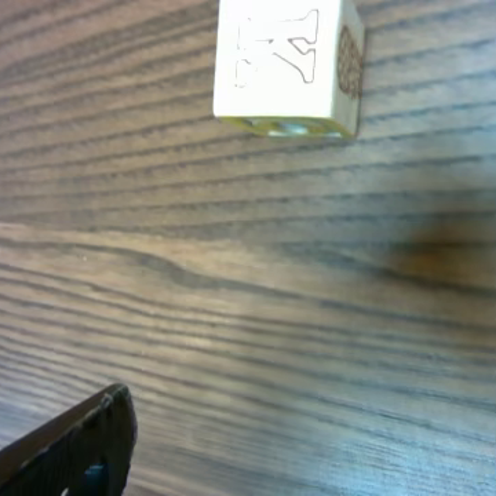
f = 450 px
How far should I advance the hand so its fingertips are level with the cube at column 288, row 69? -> 4 centimetres.
